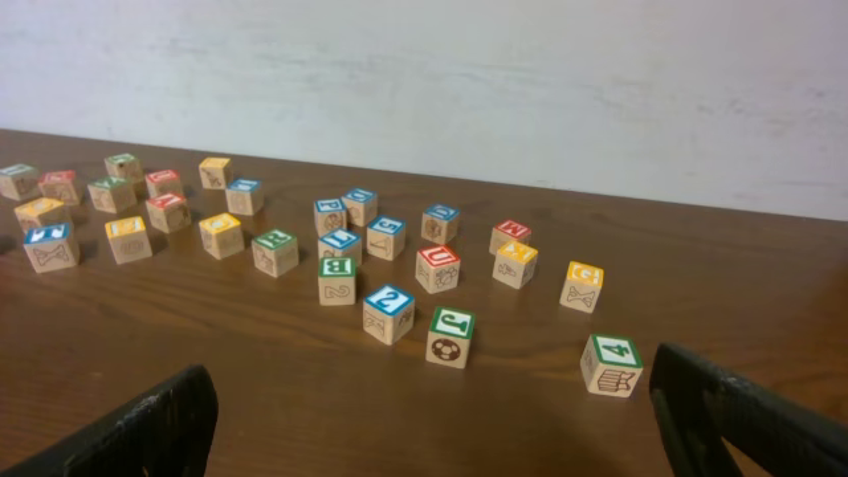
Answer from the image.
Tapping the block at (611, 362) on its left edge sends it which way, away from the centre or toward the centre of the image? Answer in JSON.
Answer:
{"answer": "away from the centre"}
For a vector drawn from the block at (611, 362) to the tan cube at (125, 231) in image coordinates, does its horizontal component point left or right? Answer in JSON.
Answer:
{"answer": "left"}
